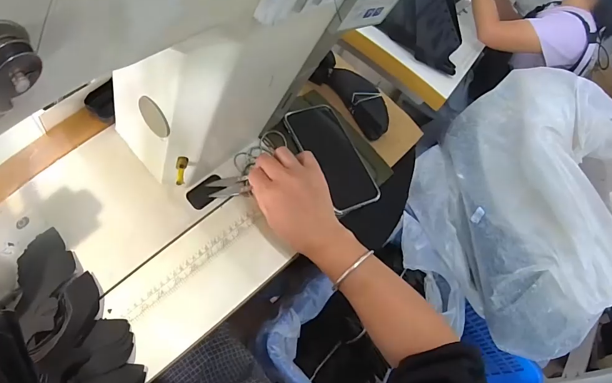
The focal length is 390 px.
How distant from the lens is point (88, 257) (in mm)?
389

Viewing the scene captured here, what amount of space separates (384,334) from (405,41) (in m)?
0.58

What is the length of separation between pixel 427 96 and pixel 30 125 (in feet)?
2.38

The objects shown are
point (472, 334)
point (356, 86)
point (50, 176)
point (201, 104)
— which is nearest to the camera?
point (201, 104)

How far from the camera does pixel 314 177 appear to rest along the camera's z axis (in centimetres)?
44.9

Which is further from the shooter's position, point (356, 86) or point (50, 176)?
point (356, 86)

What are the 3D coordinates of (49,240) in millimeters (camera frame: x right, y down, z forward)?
(-286, 49, 360)

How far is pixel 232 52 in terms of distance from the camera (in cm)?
25.1

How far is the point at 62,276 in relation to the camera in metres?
0.35

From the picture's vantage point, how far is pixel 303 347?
0.78 m

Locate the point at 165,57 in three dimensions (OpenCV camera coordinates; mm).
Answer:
(-102, -105, 267)

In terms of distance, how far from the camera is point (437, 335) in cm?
38.4

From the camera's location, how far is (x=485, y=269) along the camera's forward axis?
64.6 centimetres

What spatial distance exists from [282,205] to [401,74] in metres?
0.51

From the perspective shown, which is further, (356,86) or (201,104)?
(356,86)

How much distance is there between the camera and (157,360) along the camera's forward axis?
1.213 ft

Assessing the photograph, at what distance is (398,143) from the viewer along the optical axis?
0.61 metres

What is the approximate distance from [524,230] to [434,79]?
0.35 meters

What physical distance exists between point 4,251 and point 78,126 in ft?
0.63

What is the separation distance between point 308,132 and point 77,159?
314 millimetres

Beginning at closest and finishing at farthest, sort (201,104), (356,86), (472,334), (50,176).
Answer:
(201,104)
(50,176)
(356,86)
(472,334)

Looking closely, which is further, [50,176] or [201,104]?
[50,176]

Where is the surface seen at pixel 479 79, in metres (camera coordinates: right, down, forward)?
(0.566, -0.366, 1.107)
